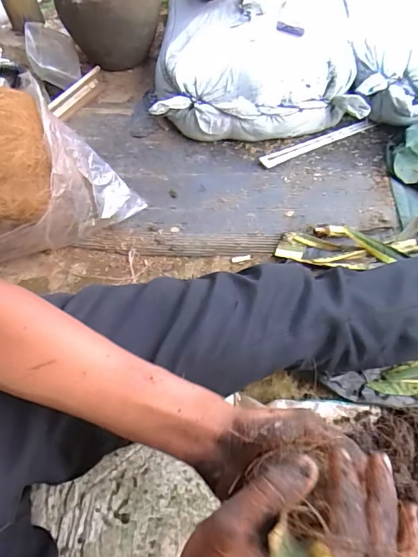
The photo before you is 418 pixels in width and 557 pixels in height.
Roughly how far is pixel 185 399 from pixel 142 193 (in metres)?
0.57

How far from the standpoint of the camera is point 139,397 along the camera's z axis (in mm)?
310

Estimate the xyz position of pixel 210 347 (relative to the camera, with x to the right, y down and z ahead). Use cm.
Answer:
(0.1, 6.8, 43.1)

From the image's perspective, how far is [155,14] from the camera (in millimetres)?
1011

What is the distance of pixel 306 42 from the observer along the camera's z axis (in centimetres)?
84.9

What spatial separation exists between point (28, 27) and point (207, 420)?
1.08 meters

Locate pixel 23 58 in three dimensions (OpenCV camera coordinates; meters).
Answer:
(-0.452, -0.538, 0.981)

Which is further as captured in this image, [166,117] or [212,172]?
[166,117]

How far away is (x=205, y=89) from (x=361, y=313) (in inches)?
23.01

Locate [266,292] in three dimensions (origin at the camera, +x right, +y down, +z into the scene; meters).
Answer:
(0.061, 0.014, 0.465)

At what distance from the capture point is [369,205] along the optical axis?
76.3 centimetres

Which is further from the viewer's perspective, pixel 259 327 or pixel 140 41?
pixel 140 41

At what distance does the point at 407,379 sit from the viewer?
22.74 inches

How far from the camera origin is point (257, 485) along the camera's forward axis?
0.22 m

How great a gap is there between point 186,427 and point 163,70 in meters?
0.83

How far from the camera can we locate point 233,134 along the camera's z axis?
87.5cm

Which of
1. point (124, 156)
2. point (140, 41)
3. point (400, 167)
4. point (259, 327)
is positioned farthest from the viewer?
point (140, 41)

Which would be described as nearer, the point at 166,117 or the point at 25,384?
the point at 25,384

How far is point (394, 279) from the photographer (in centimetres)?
55.5

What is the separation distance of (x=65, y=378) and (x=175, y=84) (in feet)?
2.47

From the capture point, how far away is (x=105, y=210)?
73.4 cm

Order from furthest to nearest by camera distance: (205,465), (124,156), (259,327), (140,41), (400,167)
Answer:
(140,41)
(124,156)
(400,167)
(259,327)
(205,465)
